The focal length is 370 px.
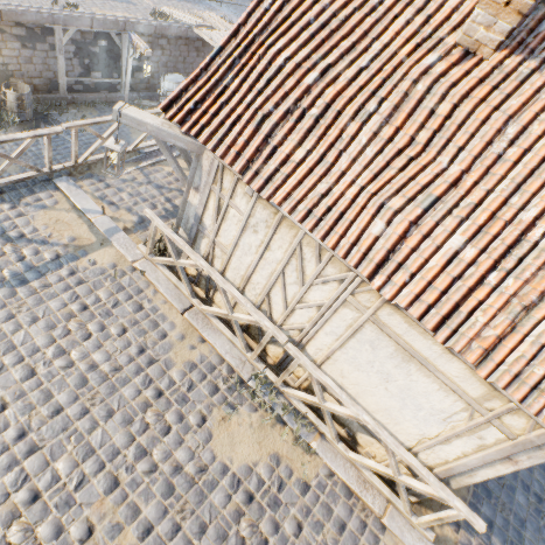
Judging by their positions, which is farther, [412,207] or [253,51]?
[253,51]

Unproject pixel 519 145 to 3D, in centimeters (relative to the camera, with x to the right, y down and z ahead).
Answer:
(297, -156, 482)

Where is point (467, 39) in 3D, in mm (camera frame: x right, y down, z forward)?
(2479, -3015, 5006)

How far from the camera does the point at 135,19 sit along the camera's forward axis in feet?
49.8

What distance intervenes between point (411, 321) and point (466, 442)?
183cm

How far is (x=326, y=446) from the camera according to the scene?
6.35 m

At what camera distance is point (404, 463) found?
603 centimetres

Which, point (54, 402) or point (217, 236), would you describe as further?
point (217, 236)

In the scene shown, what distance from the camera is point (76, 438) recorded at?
498 cm

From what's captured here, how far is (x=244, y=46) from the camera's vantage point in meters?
5.49

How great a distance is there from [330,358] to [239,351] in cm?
172

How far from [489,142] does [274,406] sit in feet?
16.2

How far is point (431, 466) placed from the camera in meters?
5.77

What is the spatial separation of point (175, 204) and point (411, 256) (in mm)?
5842

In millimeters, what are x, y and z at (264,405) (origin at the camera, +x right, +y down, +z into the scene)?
(-170, 2254, 6428)

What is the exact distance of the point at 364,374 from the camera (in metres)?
5.73

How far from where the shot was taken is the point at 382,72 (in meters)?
5.20

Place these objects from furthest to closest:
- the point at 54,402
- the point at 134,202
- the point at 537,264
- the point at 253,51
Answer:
the point at 134,202 → the point at 253,51 → the point at 54,402 → the point at 537,264

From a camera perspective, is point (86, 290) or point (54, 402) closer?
point (54, 402)

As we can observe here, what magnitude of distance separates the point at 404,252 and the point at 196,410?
3900 millimetres

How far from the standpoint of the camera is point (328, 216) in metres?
5.00

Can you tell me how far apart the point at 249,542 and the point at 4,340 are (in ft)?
15.0

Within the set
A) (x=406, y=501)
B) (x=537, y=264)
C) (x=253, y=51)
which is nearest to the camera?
(x=537, y=264)
